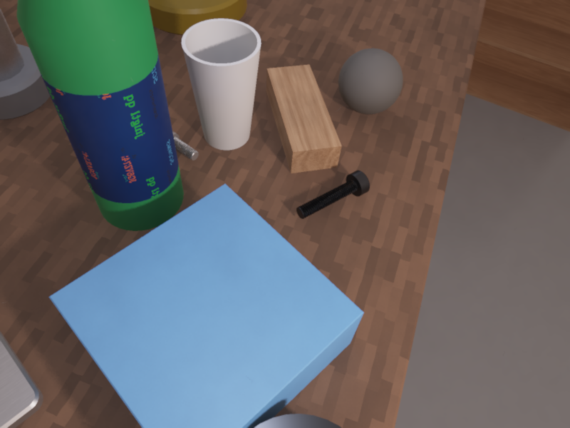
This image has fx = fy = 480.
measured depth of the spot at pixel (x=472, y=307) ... 109.0 cm
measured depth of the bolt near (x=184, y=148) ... 46.1 cm
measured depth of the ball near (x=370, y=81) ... 47.0 cm
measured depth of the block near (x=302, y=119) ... 46.8 cm
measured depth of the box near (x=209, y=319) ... 31.2 cm
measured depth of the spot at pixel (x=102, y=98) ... 29.9 cm
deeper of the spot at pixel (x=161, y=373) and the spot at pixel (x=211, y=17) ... the spot at pixel (x=211, y=17)
